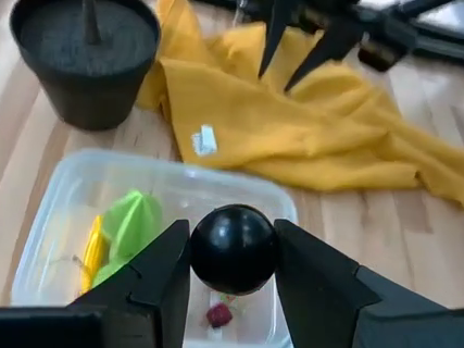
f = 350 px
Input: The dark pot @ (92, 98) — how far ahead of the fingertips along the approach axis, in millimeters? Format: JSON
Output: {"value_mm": 205}
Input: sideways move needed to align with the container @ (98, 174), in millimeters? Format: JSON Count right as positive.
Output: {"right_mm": -91}
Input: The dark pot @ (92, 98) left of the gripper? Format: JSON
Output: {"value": true}
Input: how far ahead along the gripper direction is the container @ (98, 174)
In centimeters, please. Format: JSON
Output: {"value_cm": 15.1}
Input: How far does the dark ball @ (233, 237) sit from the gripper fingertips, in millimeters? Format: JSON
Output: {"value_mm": 16}
